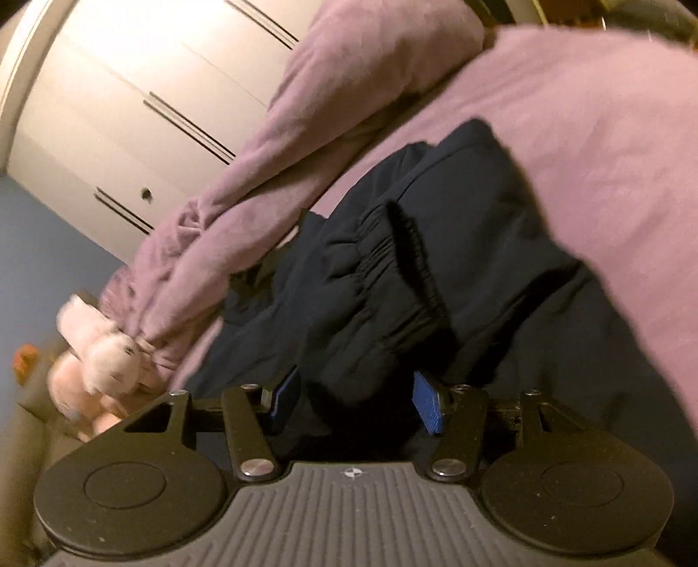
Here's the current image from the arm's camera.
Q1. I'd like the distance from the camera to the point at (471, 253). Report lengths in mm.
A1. 158 millimeters

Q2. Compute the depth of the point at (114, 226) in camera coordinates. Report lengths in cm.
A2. 192.6 centimeters

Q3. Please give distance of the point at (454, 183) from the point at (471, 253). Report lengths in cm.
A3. 5.8 centimeters

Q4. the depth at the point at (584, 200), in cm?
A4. 15.7 centimeters

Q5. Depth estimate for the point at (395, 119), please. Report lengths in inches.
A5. 17.8 inches

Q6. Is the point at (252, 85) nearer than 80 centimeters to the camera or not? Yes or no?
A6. no

